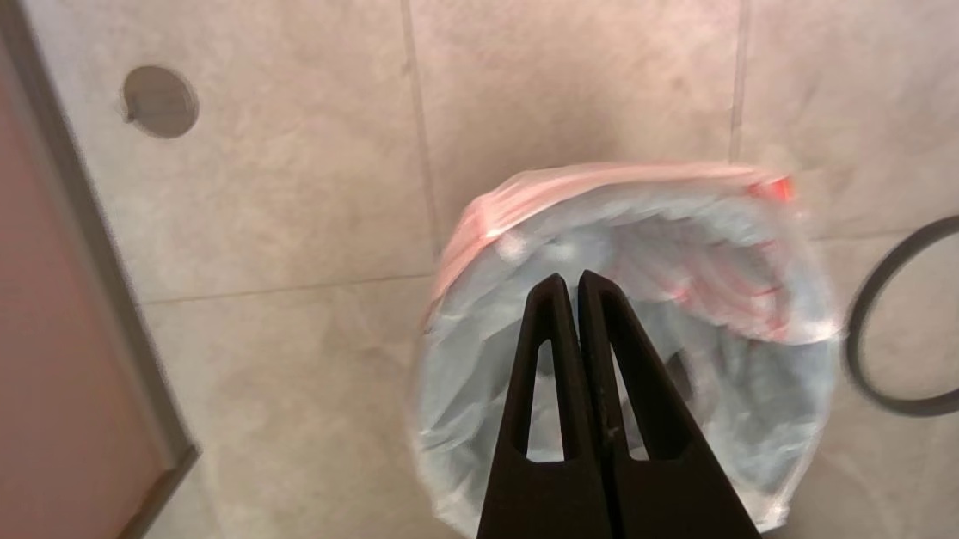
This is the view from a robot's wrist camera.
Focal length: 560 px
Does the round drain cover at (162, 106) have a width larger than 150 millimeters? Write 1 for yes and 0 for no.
0
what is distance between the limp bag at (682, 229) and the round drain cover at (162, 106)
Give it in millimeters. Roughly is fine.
467
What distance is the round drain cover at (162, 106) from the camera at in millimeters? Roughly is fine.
491
